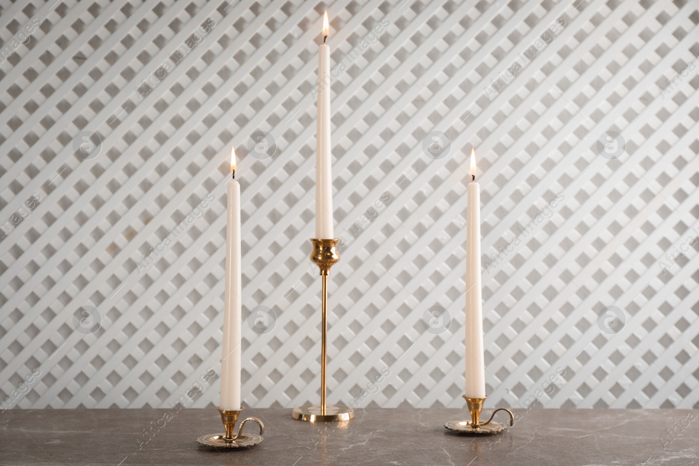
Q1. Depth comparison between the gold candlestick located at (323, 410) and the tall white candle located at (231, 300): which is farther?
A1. gold candlestick

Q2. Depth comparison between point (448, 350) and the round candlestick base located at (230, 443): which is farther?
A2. point (448, 350)

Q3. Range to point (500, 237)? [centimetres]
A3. 134

